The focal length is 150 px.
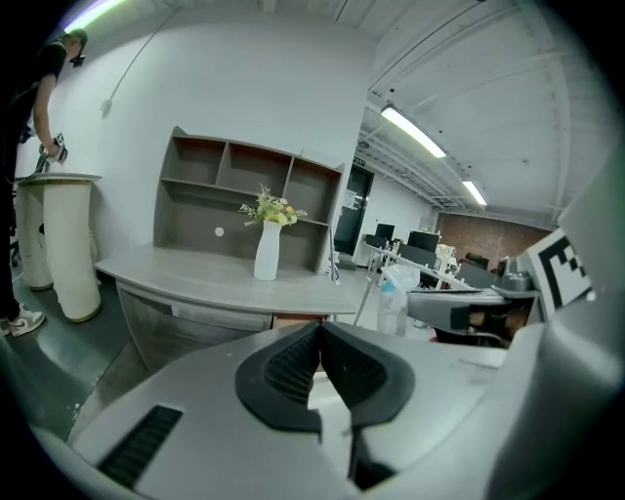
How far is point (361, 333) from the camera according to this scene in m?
0.081

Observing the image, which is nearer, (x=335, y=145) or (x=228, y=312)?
(x=228, y=312)

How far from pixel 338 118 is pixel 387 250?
270.3 centimetres

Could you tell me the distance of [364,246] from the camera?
378.3 cm

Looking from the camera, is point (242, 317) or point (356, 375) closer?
point (356, 375)

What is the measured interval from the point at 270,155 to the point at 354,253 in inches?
135.13

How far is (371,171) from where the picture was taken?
3467 mm

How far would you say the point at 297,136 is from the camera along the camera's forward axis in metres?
0.701

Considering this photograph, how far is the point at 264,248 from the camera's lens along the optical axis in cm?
55.9

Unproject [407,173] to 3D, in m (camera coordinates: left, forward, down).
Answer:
(-2.404, 3.168, -1.951)

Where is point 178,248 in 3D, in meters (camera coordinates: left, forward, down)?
(0.729, 0.628, -0.004)

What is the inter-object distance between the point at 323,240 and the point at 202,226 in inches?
26.52

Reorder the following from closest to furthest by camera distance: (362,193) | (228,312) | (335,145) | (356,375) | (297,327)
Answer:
1. (356,375)
2. (297,327)
3. (228,312)
4. (335,145)
5. (362,193)

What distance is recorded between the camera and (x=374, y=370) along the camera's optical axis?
53mm

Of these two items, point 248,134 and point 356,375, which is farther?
point 248,134

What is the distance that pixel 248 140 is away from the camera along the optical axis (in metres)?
0.646

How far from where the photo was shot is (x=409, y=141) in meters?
2.056

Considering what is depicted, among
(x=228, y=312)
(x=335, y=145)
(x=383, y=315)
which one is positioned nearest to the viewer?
(x=383, y=315)

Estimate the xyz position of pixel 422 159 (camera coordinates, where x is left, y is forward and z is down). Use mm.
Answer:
(-2296, 2424, -1902)

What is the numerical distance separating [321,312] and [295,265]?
443 millimetres

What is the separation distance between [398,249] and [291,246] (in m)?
2.425

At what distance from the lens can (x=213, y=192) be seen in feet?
2.173

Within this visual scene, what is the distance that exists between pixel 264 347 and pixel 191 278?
54.2 cm
